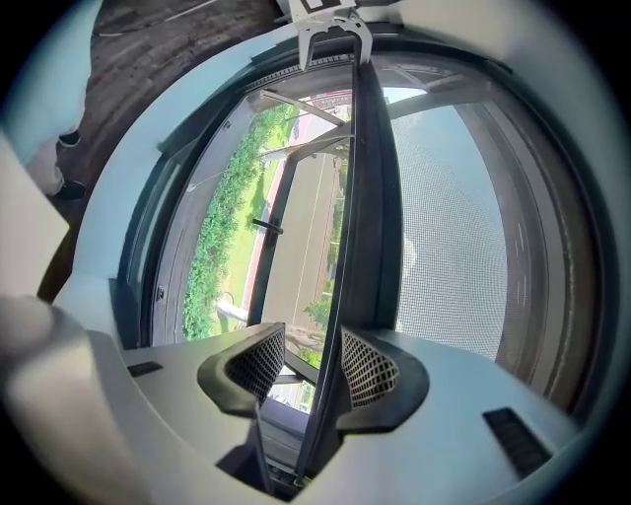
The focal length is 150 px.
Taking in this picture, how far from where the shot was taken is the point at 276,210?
58.3 centimetres

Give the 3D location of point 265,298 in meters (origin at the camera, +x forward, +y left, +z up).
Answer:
(0.530, 0.182, -0.182)

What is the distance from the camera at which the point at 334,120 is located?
434mm

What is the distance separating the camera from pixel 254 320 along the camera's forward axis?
1.649 ft

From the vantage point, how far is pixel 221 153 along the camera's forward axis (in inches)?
13.98

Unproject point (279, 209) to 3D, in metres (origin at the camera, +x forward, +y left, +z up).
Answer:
(0.587, 0.141, 0.163)

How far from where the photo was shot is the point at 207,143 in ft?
0.954

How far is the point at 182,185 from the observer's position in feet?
0.867

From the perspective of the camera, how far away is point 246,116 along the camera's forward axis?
0.401m

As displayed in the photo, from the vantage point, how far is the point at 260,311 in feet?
1.695

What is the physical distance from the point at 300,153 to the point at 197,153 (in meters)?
0.441

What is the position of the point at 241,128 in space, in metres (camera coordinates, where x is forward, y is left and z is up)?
(0.399, 0.251, 0.416)

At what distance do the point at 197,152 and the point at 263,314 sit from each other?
21.81 inches

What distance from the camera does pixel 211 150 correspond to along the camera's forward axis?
0.311m

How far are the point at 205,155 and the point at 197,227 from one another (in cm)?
19.3

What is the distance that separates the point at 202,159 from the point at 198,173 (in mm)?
37
